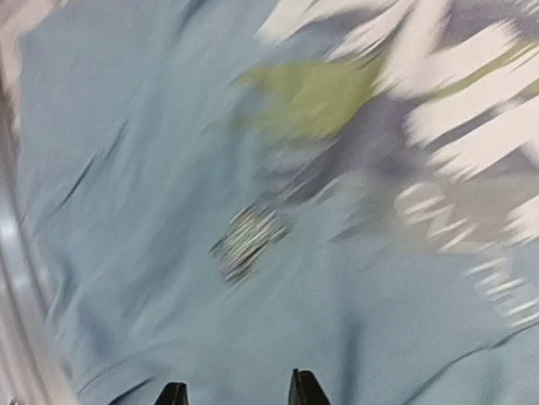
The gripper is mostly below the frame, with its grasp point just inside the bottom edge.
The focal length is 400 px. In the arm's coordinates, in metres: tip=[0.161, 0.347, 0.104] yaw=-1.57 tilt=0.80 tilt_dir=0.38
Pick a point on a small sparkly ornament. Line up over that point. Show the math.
Small sparkly ornament: pixel (258, 226)
Where the gripper would land: (296, 355)
Offset right in the picture ≈ -0.018 m
Offset up in the picture ≈ 0.064 m
Picture right, in the arm's axes = (cos(yaw), sin(yaw)) = (cos(-1.57), sin(-1.57)) = (0.001, -1.000)
Picture up, in the arm's axes = (-sin(yaw), cos(yaw)) = (1.000, 0.001)
Move = offset right × picture right + offset up × picture up = -0.018 × (0.001, -1.000) + 0.064 × (1.000, 0.001) = (0.064, 0.018) m
Goal = tip + move = (0.161, 0.347) + (0.064, 0.018) = (0.225, 0.365) m
Length of the move = √(0.064² + 0.018²) = 0.066 m
Lined up already (within 0.02 m)? 0.066 ≥ 0.02, so no
